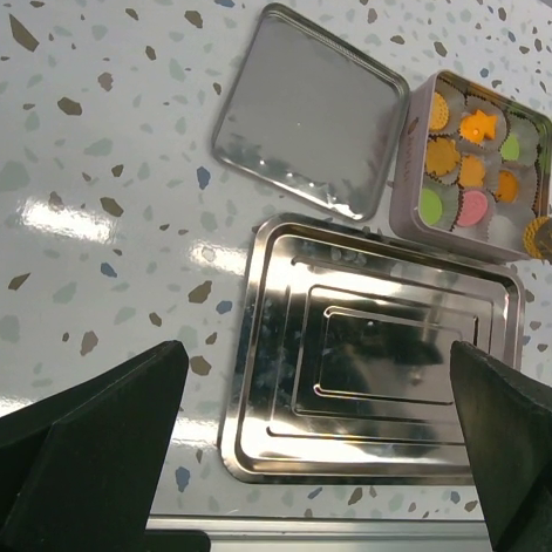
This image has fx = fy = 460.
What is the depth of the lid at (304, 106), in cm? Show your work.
Physical size ≈ 18.4 cm
Edge pixels: (237, 79), (395, 144)
Apparent size = √((395 − 237)² + (144 − 79)²) = 171 px
Distance from the camera = focal length × physical size ÷ apparent size = 460 × 18.4 ÷ 171 = 49.5 cm
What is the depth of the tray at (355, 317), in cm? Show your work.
Physical size ≈ 25.3 cm
Edge pixels: (356, 479), (396, 240)
Apparent size = √((396 − 356)² + (479 − 240)²) = 242 px
Distance from the camera = focal length × physical size ÷ apparent size = 460 × 25.3 ÷ 242 = 48.1 cm
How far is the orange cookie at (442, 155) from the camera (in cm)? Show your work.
Physical size ≈ 4.2 cm
Edge pixels: (439, 176), (445, 138)
Apparent size = √((445 − 439)² + (176 − 138)²) = 38 px
Distance from the camera = focal length × physical size ÷ apparent size = 460 × 4.2 ÷ 38 = 50.8 cm
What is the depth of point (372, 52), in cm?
52.2
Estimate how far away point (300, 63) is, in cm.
48.3
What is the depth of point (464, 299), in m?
0.545
